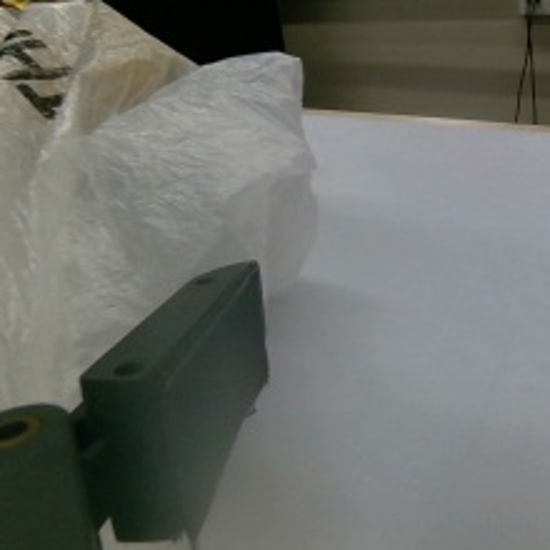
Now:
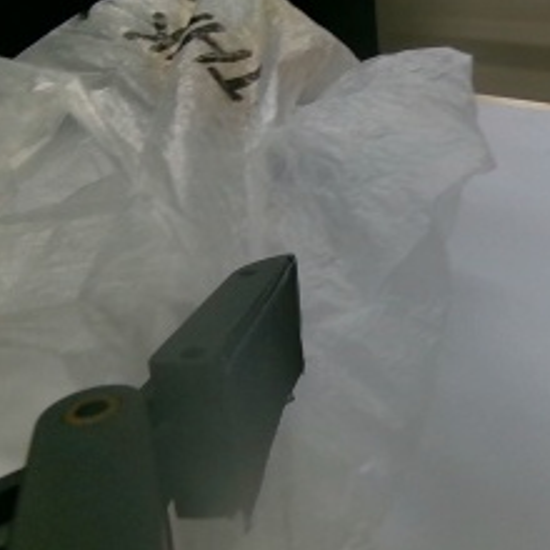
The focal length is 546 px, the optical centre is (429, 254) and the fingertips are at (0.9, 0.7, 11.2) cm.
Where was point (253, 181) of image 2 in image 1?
[40, 197]
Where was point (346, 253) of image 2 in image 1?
[141, 267]
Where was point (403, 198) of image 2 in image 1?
[196, 202]
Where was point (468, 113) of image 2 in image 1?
[283, 113]
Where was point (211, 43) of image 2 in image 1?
[25, 60]
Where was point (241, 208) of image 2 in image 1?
[29, 229]
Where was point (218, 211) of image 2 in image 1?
[13, 234]
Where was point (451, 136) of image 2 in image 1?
[257, 136]
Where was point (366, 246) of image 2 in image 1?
[157, 256]
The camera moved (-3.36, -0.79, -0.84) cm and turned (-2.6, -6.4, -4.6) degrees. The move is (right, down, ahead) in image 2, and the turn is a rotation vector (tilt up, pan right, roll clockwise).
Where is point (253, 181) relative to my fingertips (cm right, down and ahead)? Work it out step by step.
Same point in image 1: (40, 197)
Lens distortion: small
Without the rotation = (40, 197) rotated by (2.6, 6.4, 4.6) degrees = (129, 150)
Disparity in x = 129 − 253 = -124 px
Pixels from centre = 129 − 429 = -300 px
Depth = (focal length × move right − pixels from centre × move ahead) ÷ disparity = (546 × (-3.36) − (-300) × (-0.84)) ÷ (-124) = (-1834.56 − 252) ÷ (-124) = -2086.56 ÷ (-124) = 16.8 cm
Right of the camera = (x − centre x) × depth ÷ focal length = (253 − 429) × 16.8 ÷ 546 = -5.4 cm
Down from the camera = (y − centre y) × depth ÷ focal length = (181 − 254) × 16.8 ÷ 546 = -2.2 cm
From the fingertips = (right, down, depth) − fingertips = (-5.4, -2.2, 16.8) − (0.9, 0.7, 11.2) = (-6.3, -2.9, 5.6) cm
Between the fingers? no
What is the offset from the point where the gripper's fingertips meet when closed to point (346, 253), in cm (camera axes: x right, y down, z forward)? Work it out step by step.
Same point in image 1: (141, 267)
Lens distortion: small
Without the rotation = (141, 267) rotated by (2.6, 6.4, 4.6) degrees = (216, 223)
Disparity in x = 216 − 346 = -130 px
Pixels from centre = 216 − 429 = -213 px
Depth = (focal length × move right − pixels from centre × move ahead) ÷ disparity = (546 × (-3.36) − (-213) × (-0.84)) ÷ (-130) = (-1834.56 − 178.92) ÷ (-130) = -2013.48 ÷ (-130) = 15.5 cm
Right of the camera = (x − centre x) × depth ÷ focal length = (346 − 429) × 15.5 ÷ 546 = -2.4 cm
Down from the camera = (y − centre y) × depth ÷ focal length = (253 − 254) × 15.5 ÷ 546 = 0.0 cm
From the fingertips = (right, down, depth) − fingertips = (-2.4, 0.0, 15.5) − (0.9, 0.7, 11.2) = (-3.3, -0.7, 4.3) cm
Between the fingers? no
